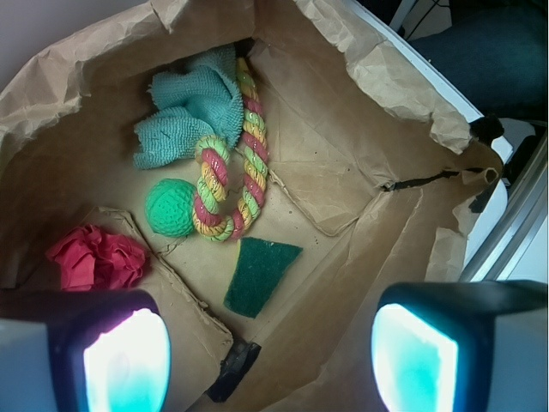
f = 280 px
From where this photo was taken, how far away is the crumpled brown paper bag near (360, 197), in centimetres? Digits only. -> 23.1
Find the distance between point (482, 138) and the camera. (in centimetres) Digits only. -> 10.1
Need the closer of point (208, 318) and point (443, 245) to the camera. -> point (443, 245)
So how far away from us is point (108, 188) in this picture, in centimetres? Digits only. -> 21.8
